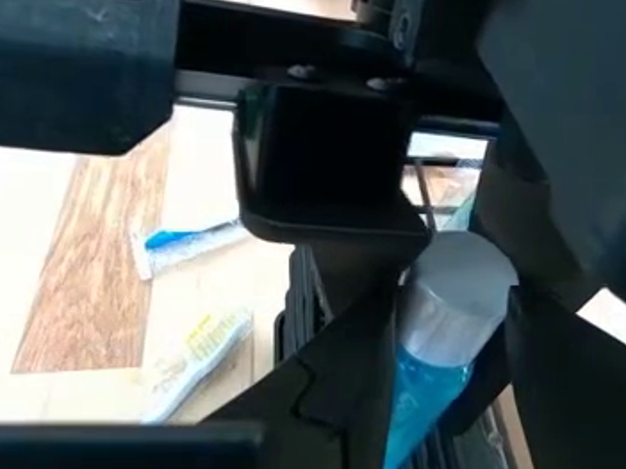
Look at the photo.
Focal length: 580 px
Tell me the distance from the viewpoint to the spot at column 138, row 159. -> roughly 0.324 metres
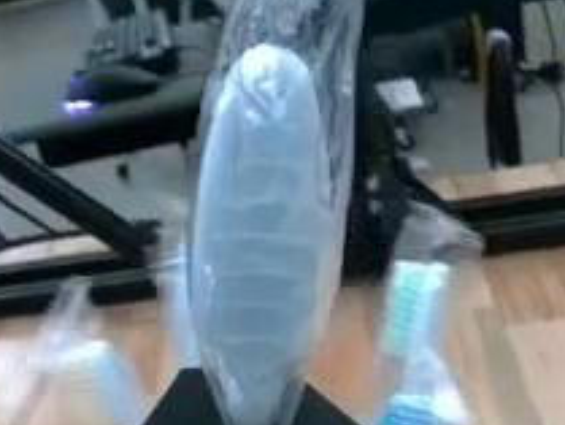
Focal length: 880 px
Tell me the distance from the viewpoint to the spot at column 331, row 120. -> roughly 0.096 metres
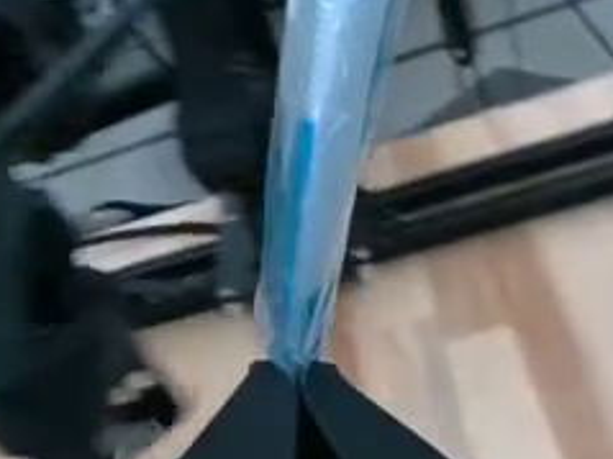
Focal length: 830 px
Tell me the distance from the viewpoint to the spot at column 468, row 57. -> roughly 1.512 metres
